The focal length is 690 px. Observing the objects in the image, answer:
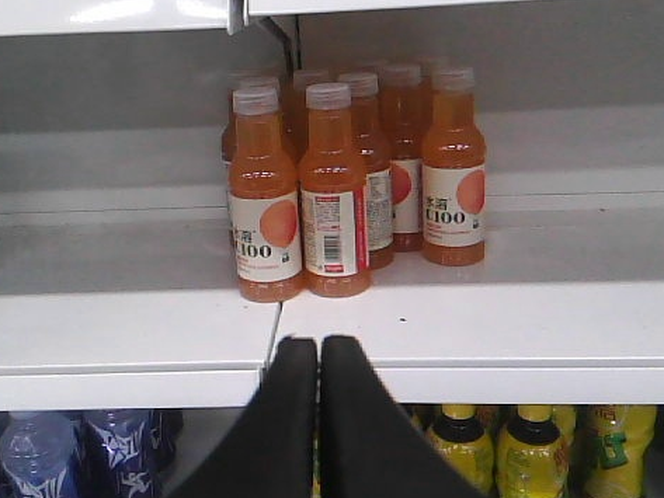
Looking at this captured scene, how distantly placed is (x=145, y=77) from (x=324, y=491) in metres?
0.783

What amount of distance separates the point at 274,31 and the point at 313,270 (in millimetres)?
294

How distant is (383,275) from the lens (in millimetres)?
697

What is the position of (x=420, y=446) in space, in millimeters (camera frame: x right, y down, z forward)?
(10, 24, 85)

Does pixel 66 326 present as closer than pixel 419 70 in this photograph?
Yes

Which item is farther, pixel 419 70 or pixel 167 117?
pixel 167 117

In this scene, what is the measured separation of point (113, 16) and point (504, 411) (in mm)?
494

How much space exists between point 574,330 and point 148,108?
544 mm

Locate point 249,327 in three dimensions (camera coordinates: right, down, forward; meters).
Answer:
(-0.073, 0.069, 0.612)

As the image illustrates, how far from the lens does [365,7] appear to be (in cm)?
43.5

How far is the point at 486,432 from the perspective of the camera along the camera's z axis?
0.669 meters

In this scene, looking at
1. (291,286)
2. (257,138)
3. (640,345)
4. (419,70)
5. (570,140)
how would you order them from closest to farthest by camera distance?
1. (640,345)
2. (257,138)
3. (291,286)
4. (419,70)
5. (570,140)

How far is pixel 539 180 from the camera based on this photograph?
83.8 cm

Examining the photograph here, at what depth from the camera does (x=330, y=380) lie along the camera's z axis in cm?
10.0

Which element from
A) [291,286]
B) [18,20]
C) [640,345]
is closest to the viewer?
[18,20]

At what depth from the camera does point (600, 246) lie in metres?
0.742

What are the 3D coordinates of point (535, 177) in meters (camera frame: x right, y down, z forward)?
(0.243, -0.086, 0.837)

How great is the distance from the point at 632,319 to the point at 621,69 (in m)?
0.333

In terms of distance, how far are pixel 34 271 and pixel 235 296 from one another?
0.241m

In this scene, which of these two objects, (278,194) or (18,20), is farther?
(278,194)

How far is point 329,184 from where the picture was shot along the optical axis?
0.616 m

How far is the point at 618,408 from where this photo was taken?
0.711 metres

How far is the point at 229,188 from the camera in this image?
0.629m
